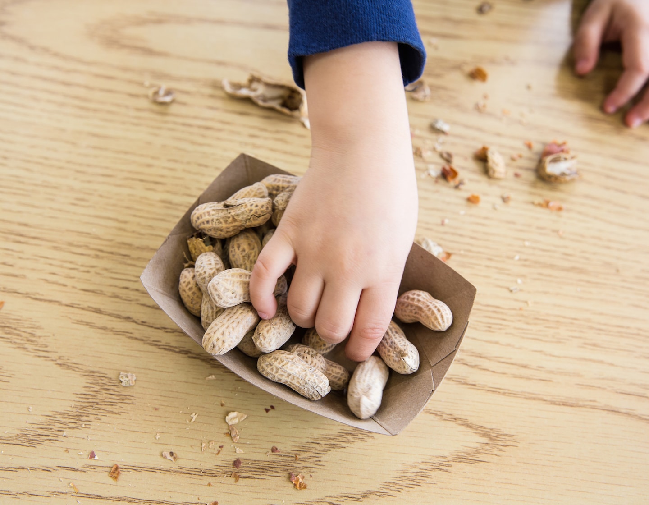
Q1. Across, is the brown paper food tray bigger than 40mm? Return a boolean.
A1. true

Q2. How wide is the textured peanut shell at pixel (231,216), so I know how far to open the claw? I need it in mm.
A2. 16

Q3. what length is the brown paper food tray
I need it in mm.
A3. 139

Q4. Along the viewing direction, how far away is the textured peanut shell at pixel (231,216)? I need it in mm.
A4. 268

